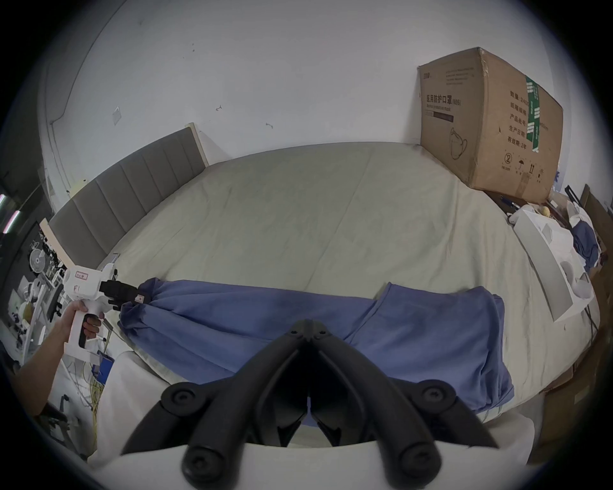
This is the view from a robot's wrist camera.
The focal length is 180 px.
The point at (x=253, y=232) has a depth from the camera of 398 mm.
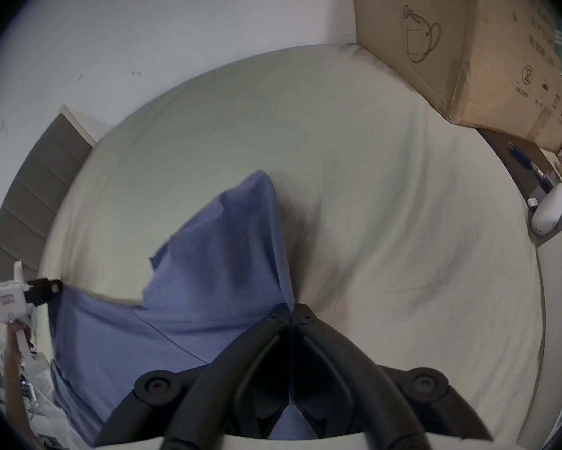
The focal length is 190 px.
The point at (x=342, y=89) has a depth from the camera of 271 mm.
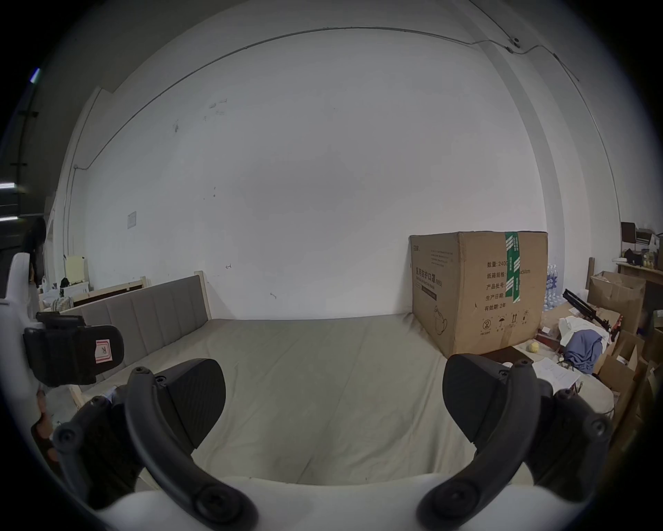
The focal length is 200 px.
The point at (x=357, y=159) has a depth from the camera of 1151 mm.
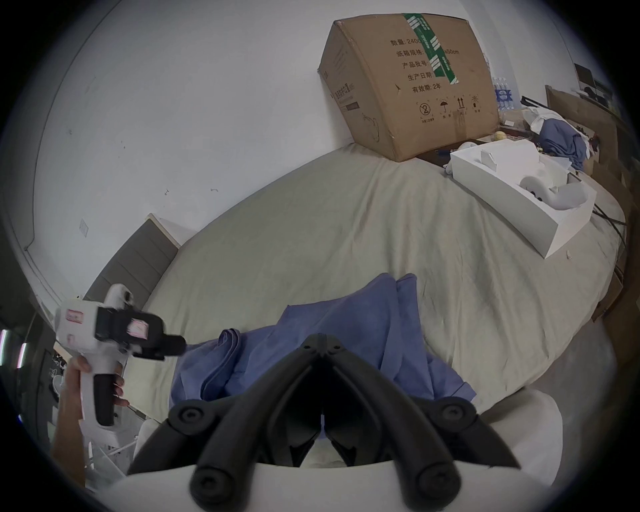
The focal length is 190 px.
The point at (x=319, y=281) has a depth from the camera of 309 mm.
